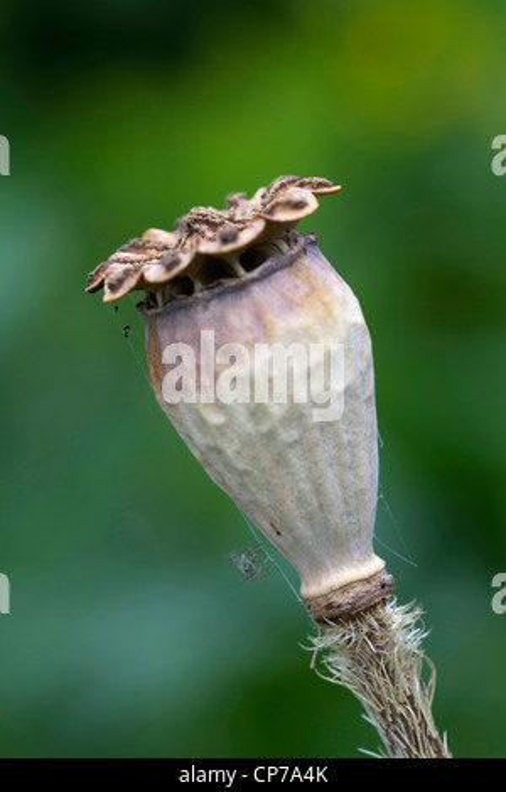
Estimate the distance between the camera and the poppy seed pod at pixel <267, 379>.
Approx. 95 mm.

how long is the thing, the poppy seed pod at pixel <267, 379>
Approx. 29 mm.

